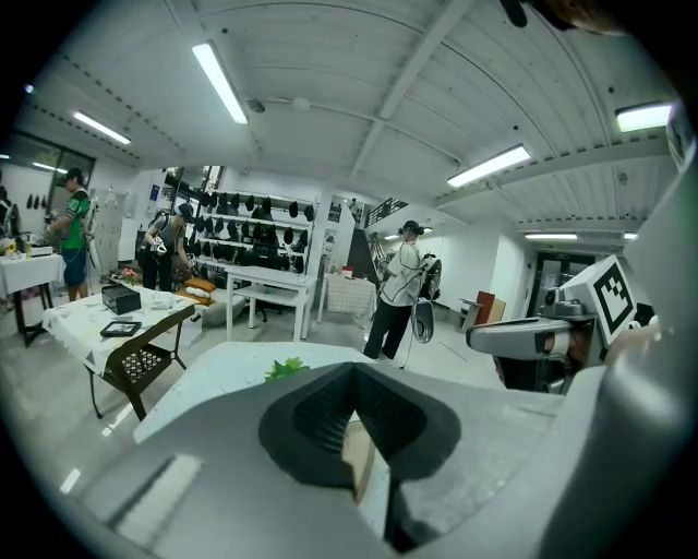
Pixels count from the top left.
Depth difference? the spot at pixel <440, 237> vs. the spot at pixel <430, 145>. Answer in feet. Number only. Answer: 9.0
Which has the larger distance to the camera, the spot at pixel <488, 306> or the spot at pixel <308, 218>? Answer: spot at pixel <488, 306>
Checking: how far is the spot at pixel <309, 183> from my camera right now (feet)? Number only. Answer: 19.4
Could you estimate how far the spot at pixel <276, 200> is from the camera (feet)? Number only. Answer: 7.7
